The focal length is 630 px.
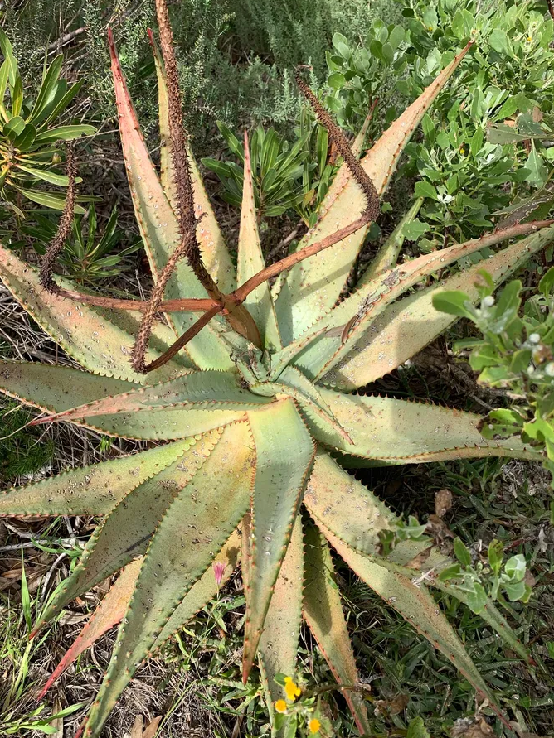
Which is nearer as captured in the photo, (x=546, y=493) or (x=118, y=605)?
(x=118, y=605)

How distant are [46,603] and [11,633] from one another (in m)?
0.16

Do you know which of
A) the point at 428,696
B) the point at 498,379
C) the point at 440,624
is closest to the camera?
the point at 498,379

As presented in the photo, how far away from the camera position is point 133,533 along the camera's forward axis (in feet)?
5.71

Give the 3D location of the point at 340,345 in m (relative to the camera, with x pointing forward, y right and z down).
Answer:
(1.68, 0.17, -0.06)

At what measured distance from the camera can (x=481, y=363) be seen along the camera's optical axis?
1145mm

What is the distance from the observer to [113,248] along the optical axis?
2596mm

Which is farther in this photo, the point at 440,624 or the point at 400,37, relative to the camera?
the point at 400,37

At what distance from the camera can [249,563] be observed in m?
1.57

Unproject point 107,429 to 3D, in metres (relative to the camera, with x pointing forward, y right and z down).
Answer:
(1.71, -0.46, 0.16)

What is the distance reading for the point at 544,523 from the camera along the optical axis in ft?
7.30

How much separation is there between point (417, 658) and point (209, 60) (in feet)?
8.42

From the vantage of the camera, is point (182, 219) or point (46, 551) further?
point (46, 551)

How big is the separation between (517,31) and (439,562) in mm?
1726

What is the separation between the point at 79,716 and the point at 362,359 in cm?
157

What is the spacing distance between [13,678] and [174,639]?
1.92 ft

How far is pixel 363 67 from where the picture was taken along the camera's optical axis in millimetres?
2206

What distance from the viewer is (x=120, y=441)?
97.8 inches

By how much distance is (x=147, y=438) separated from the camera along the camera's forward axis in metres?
1.74

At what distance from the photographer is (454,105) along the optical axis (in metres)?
2.19

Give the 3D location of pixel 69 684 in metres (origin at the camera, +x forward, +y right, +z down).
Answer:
(2.19, -0.72, 1.10)

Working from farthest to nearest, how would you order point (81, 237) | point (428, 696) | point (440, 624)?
1. point (81, 237)
2. point (428, 696)
3. point (440, 624)

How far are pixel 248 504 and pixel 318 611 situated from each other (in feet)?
1.43
